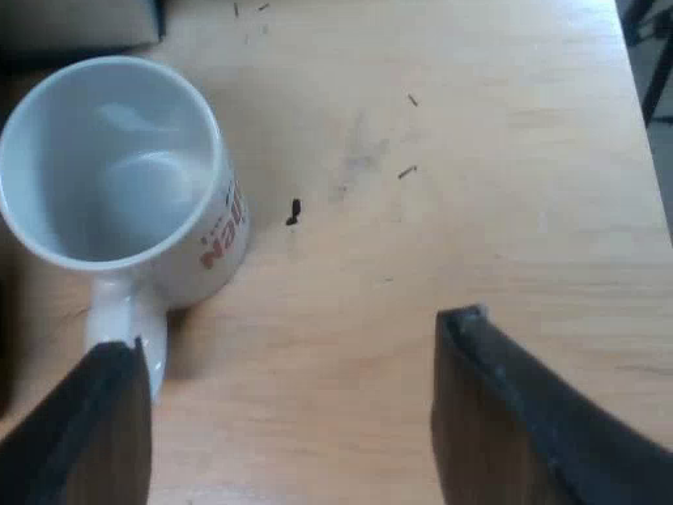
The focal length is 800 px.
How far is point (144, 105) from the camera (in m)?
0.322
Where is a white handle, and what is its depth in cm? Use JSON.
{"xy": [126, 309], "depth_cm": 28.2}
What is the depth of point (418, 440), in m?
0.337
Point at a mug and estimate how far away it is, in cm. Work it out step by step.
Location: (119, 190)
Opposite edges: (50, 76), (196, 300)
Size in the image = sqrt((196 - 50)^2 + (300 - 76)^2) = 267 px
Actual size: about 11.3 cm
Depth = focal length * actual size / size in the image = 800 * 11.3 / 267 = 33.9 cm
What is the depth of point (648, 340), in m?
0.342
